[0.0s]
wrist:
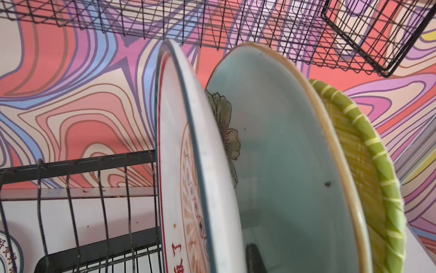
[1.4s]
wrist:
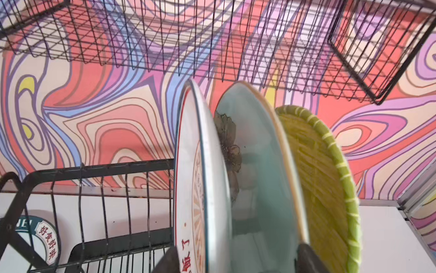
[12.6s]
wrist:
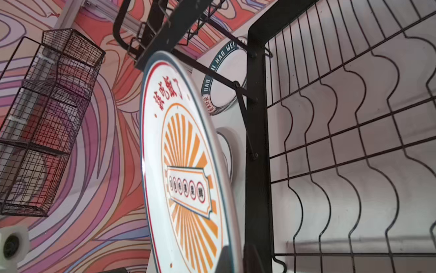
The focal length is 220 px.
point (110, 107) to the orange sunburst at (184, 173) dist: 62.6 cm
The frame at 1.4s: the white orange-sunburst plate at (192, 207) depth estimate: 19.3 cm
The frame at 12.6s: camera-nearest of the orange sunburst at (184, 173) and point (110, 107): the orange sunburst at (184, 173)
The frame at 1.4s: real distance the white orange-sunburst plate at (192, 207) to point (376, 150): 50.8 cm
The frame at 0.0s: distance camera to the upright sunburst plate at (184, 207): 16.9 cm
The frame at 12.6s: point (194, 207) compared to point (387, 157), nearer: point (194, 207)
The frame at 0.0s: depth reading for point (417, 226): 55.2 cm
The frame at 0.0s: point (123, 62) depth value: 36.0 cm
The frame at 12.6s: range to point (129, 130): 71.7 cm
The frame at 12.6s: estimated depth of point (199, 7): 16.8 cm
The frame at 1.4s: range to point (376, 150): 50.2 cm
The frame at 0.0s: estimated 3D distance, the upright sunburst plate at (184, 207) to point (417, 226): 69.4 cm
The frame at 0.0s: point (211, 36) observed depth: 34.6 cm
